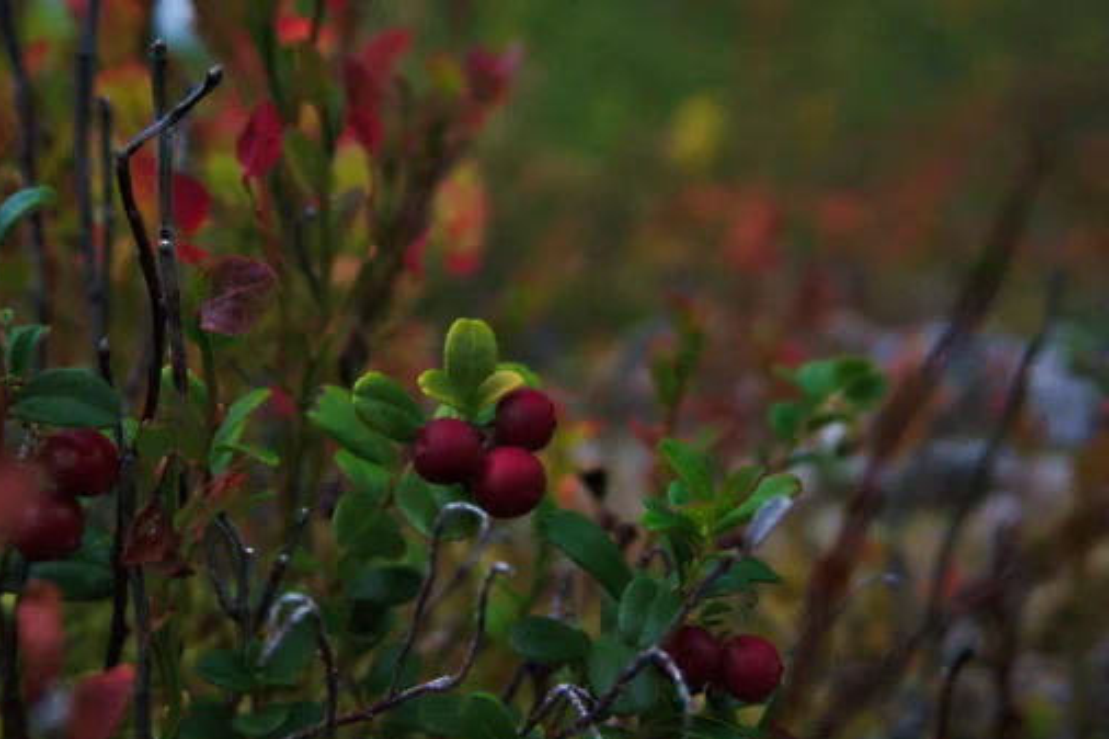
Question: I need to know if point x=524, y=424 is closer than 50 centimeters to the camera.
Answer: yes

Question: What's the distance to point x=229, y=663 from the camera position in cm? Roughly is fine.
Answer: Roughly 24 centimeters from the viewpoint.

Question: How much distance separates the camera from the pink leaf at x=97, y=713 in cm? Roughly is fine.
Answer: Roughly 20 centimeters from the viewpoint.

